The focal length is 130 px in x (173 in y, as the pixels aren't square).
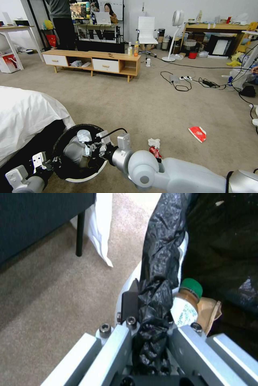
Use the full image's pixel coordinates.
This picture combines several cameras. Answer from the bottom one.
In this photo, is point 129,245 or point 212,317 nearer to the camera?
point 212,317

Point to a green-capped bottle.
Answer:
(191,286)

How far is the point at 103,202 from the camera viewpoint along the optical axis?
0.454 metres

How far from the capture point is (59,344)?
40.6 cm

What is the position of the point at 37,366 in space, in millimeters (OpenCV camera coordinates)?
(-255, 163, 364)

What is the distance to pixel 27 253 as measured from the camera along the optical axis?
48.4 centimetres

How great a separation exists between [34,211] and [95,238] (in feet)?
0.969

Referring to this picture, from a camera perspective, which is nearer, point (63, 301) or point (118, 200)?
point (63, 301)

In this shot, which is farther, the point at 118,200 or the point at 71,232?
the point at 118,200

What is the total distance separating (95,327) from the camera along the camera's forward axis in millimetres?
467

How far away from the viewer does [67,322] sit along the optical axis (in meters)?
0.439

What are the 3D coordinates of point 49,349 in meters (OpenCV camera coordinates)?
(-0.237, 0.135, 0.391)

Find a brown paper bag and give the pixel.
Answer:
(212, 310)

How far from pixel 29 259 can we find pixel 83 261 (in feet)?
0.618

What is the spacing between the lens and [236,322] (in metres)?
0.239

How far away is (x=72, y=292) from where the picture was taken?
0.488 metres

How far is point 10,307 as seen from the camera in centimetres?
39.7

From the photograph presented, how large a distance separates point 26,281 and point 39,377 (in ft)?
0.796

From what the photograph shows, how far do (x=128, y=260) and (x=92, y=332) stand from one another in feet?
1.098
